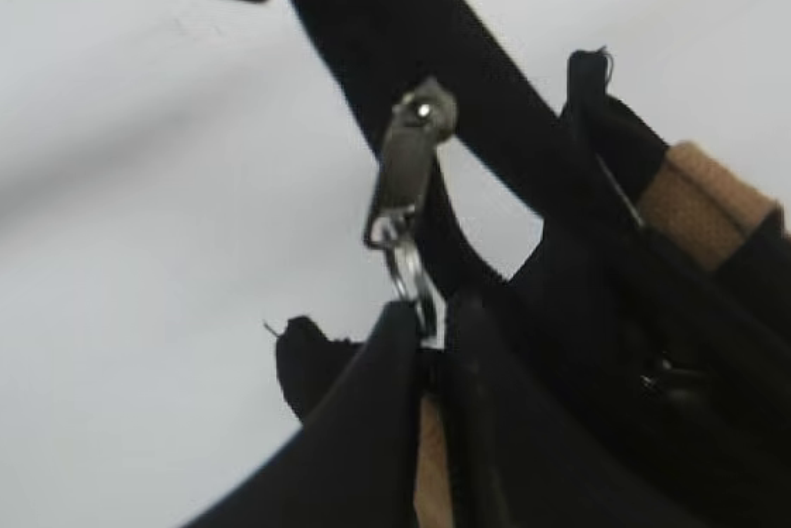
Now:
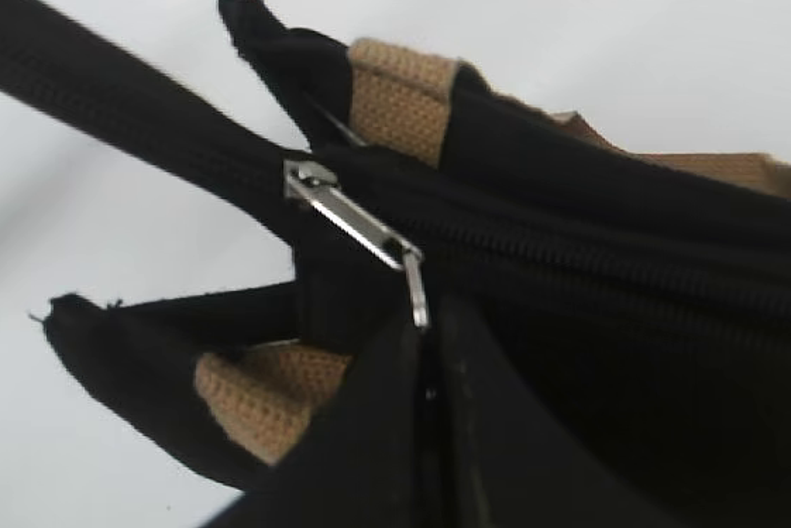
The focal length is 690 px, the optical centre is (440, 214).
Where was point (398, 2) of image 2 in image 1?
[539, 64]
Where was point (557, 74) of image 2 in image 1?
hidden
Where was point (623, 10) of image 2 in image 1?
[775, 138]
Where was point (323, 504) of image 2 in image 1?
on the gripper
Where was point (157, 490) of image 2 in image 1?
[171, 510]
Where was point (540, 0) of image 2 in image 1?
[689, 104]
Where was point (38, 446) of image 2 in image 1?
[47, 424]
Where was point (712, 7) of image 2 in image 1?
out of view
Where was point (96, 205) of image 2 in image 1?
[173, 181]
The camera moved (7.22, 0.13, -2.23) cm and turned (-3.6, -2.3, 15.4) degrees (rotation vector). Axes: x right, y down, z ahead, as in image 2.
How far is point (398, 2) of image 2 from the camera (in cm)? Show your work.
In image 1: (539, 64)
Lens distortion: small
Corrected for the turn = (539, 64) rotated by (3.6, 2.3, -15.4) degrees = (519, -8)
Parallax in x = 519 - 398 = 121 px
Pixels from centre = 519 - 440 = 79 px
Depth = (focal length · move right - pixels from centre · move ahead) / parallax = (690 · 7.22 - 79 · (-2.23)) / 121 = (4981.8 - (-176.17)) / 121 = 5157.97 / 121 = 42.6 cm
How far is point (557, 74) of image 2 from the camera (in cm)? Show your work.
In image 1: hidden, so can't triangulate
Depth by eye ≈ 37.8 cm
